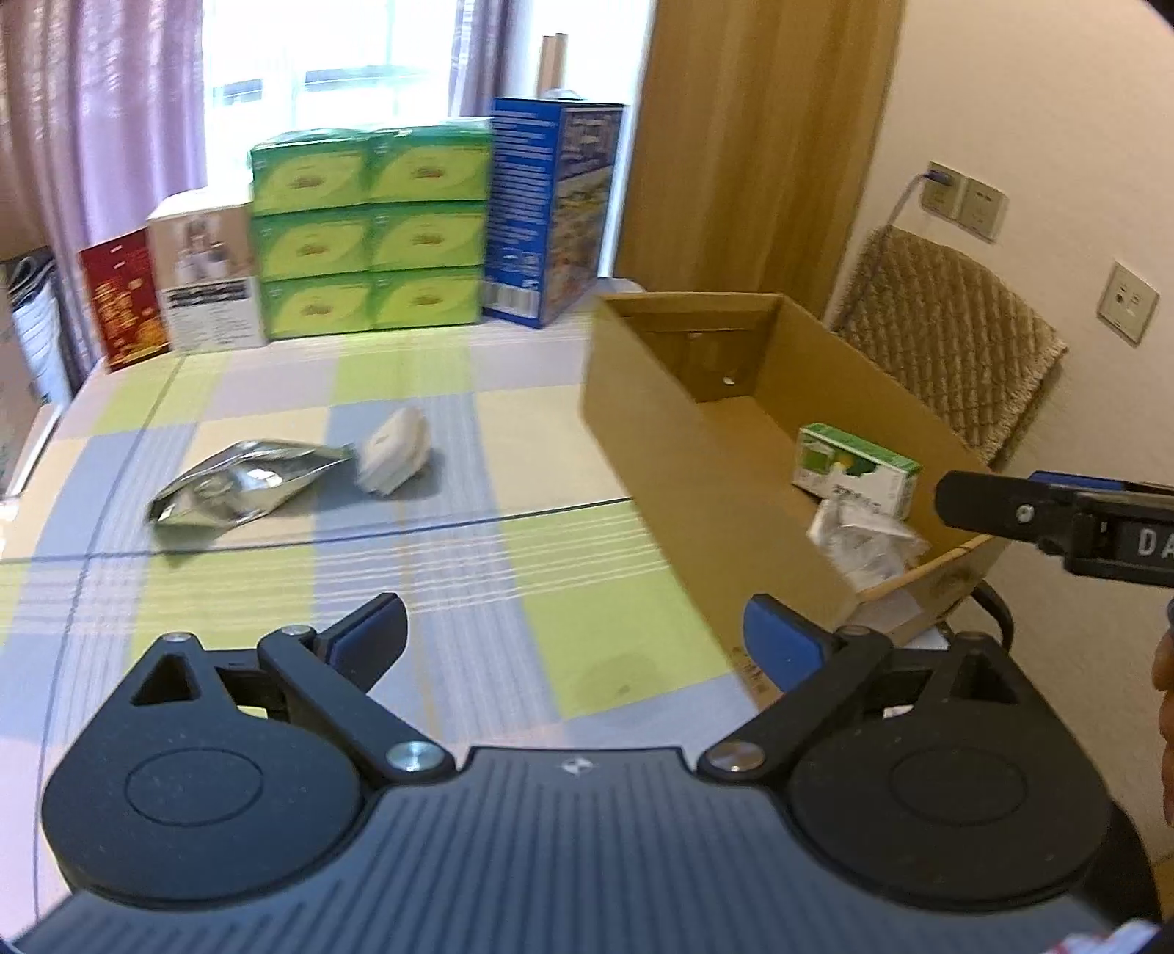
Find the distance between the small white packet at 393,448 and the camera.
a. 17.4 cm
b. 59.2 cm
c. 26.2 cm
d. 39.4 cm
d. 39.4 cm
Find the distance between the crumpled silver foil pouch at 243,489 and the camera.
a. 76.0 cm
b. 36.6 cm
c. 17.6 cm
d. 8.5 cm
b. 36.6 cm
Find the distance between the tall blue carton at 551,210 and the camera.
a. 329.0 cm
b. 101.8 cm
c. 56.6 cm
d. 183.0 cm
c. 56.6 cm
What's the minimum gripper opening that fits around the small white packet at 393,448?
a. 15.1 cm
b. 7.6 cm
b. 7.6 cm
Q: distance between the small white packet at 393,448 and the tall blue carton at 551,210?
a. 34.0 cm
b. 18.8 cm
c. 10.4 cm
a. 34.0 cm
